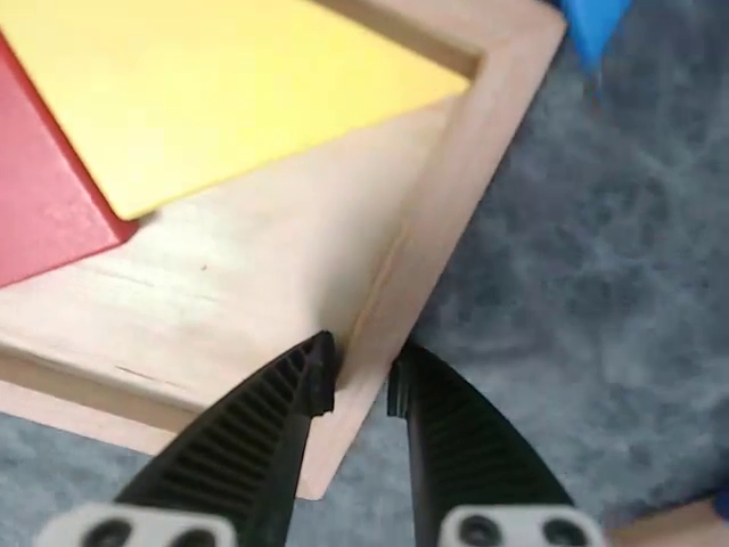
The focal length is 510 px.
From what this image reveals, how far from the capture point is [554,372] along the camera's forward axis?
4.76 inches

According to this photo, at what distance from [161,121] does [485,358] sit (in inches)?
3.33

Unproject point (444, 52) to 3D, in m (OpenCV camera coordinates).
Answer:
(0.012, -0.038, 0.088)

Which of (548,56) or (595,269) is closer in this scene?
(548,56)

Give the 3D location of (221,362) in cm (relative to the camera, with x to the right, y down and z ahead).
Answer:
(-3.7, 2.1, 12.3)

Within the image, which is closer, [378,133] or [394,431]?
[378,133]

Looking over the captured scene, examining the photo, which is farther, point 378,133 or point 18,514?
point 18,514

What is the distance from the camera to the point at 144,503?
0.253ft

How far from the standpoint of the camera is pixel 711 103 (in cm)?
9.2

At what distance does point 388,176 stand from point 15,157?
0.234 feet

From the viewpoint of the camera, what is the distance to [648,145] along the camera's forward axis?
0.315 feet

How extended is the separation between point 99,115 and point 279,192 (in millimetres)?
35

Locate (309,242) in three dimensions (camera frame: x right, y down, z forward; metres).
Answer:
(-0.014, -0.007, 0.109)

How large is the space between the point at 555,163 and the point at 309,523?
11.8 cm

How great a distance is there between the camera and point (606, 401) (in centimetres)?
12.5

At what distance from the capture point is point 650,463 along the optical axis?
13.3 centimetres

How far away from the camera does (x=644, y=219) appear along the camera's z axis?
0.103 meters

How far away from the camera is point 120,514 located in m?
0.072

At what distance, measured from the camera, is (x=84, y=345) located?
120 mm

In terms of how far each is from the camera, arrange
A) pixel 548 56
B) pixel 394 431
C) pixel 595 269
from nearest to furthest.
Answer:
pixel 548 56 < pixel 595 269 < pixel 394 431

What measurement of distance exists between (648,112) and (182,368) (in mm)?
113

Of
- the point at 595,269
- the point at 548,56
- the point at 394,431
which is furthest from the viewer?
the point at 394,431

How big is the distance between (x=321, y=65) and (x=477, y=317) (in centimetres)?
6.1
